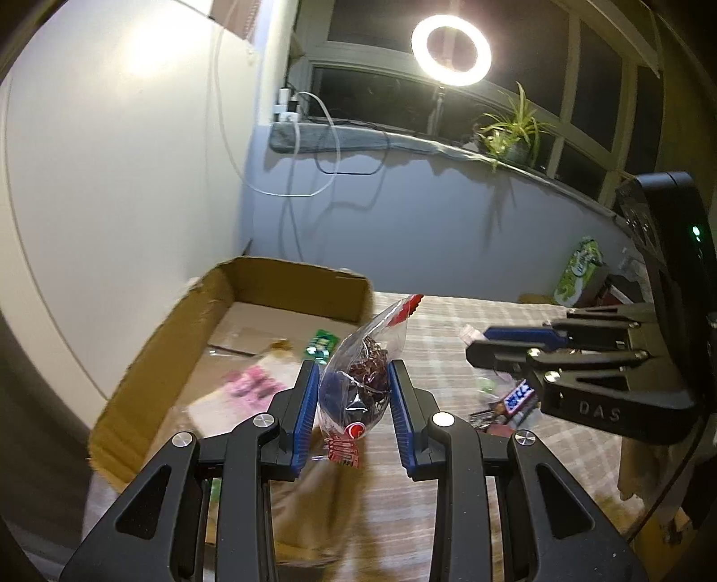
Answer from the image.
Q1. Of the two, point (278, 270) and point (388, 430), which is closest to the camera?
A1. Point (388, 430) is the nearer one.

Q2. Tell me the distance from the viewpoint to point (415, 270).
A2. 835 mm from the camera.

Q3. How far back from the lens is point (399, 124)?
A3. That's 1196 mm.

Q4. Can you tell how far point (521, 302) is from the camera?
A4. It's about 930 mm away.

Q5. Say the depth of point (416, 241).
A5. Roughly 778 mm from the viewpoint.

Q6. How far from the camera would you say point (310, 380) is?
A6. Roughly 104 mm.

